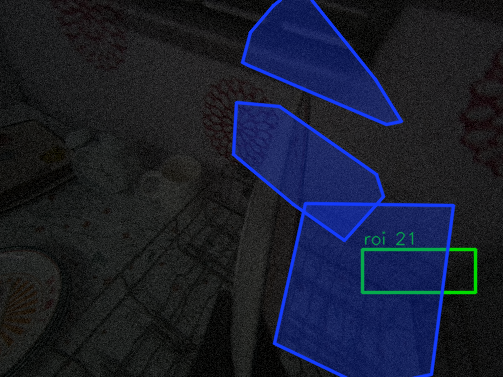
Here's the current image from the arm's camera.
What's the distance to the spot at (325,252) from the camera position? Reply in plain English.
Roughly 464mm.
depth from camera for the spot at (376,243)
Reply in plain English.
428mm from the camera.
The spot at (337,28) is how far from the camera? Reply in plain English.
I'd estimate 171mm.
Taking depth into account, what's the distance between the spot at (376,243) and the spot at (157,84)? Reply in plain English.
They're about 535mm apart.
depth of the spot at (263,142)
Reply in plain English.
I'd estimate 414mm.
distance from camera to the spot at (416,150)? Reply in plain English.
Close to 323mm.
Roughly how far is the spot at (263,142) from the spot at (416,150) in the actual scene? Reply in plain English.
Around 235mm, point to point.
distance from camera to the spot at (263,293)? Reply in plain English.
Around 62mm.
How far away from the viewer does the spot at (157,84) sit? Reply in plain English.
Around 431mm.
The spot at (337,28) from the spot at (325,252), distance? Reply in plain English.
My estimate is 393mm.
